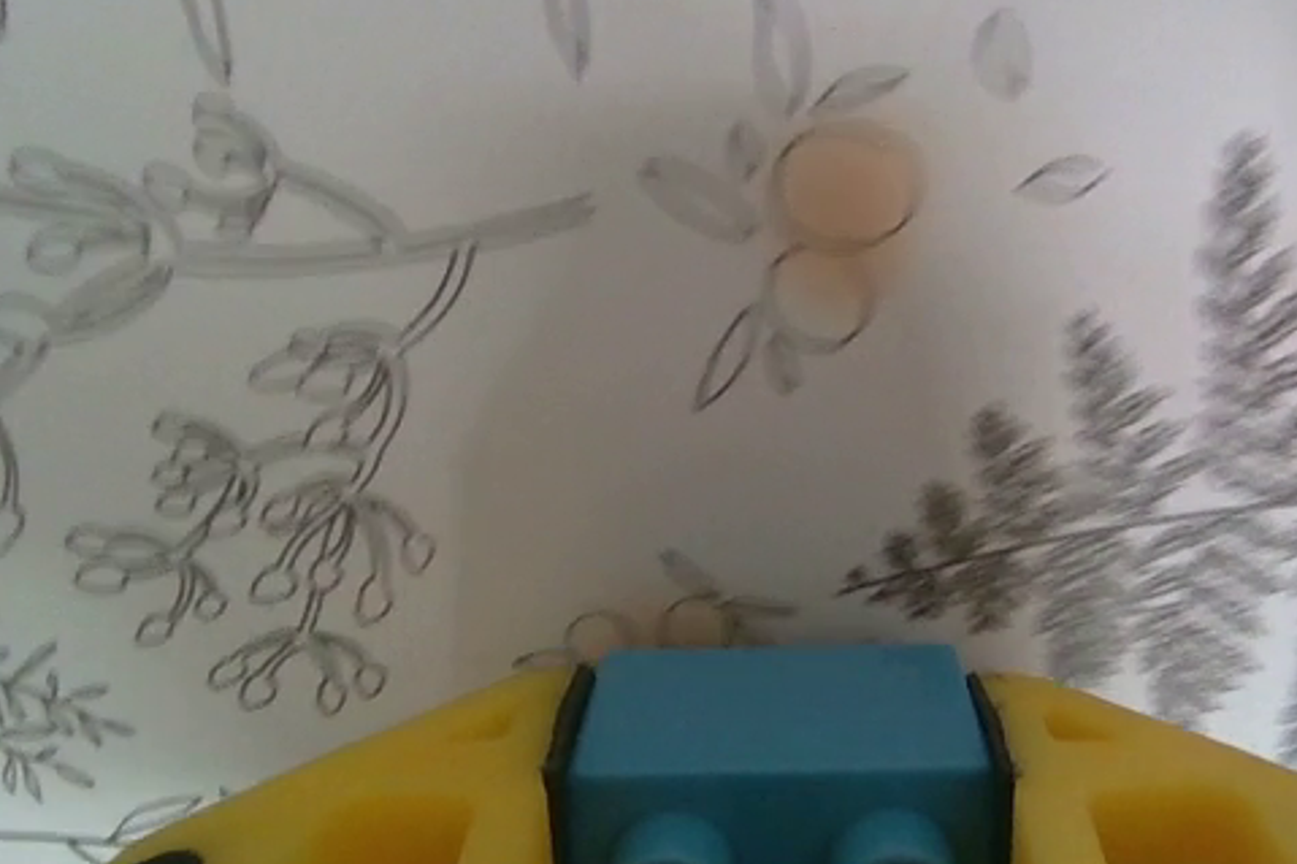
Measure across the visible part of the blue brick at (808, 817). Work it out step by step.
Physical span ≈ 3.1 cm
Edges: (564, 817), (1000, 817)
Span in the image = 1000 − 564 = 436 px
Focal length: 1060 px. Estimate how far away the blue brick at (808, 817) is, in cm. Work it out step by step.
Depth = focal length × physical span / span in the image = 1060 × 3.1 / 436 = 7.5 cm
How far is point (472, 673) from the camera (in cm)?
10.0
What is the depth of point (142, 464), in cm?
9.5
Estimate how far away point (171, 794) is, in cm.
10.0
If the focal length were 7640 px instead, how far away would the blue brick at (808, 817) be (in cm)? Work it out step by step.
Depth = focal length × physical span / span in the image = 7640 × 3.1 / 436 = 54.3 cm
